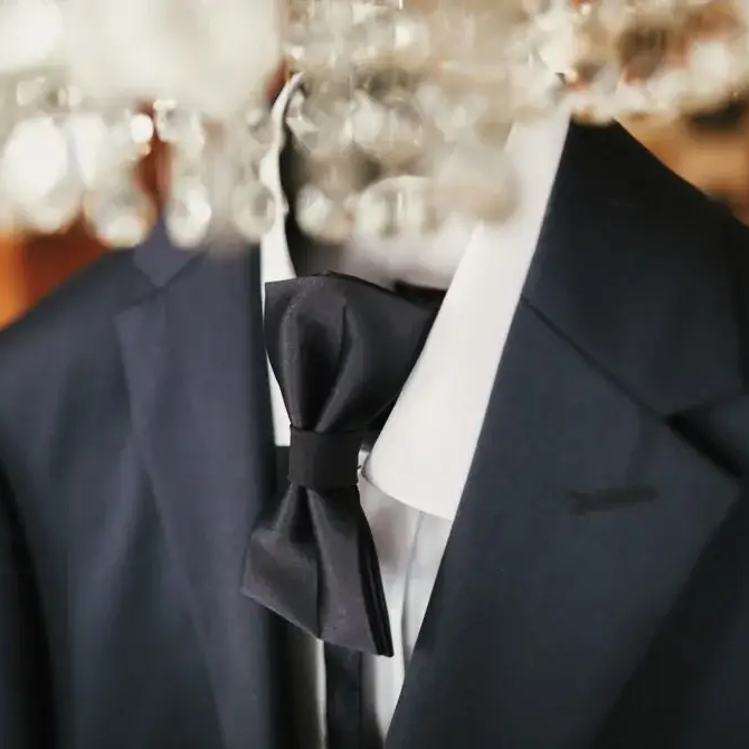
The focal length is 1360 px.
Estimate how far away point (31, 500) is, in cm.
51.5
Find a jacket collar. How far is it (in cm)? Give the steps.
Location: (640, 274)
Endpoints: (572, 128), (699, 404)
Size in the image = √((699 - 572)² + (404 - 128)²) = 304 px
Actual size ≈ 9.1 cm
Depth = focal length × actual size / size in the image = 1360 × 9.1 / 304 = 40.7 cm
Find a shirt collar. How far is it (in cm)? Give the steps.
Location: (456, 331)
Endpoints: (405, 503), (514, 129)
Size in the image = √((514 - 405)² + (503 - 129)²) = 390 px
Actual size ≈ 12.1 cm
Depth = focal length × actual size / size in the image = 1360 × 12.1 / 390 = 42.2 cm
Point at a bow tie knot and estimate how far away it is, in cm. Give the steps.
Location: (328, 433)
Endpoints: (318, 635), (345, 278)
Size in the image = √((345 - 318)² + (635 - 278)²) = 358 px
Actual size ≈ 11.3 cm
Depth = focal length × actual size / size in the image = 1360 × 11.3 / 358 = 42.9 cm
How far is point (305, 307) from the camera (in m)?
0.42
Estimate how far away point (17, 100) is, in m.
0.29
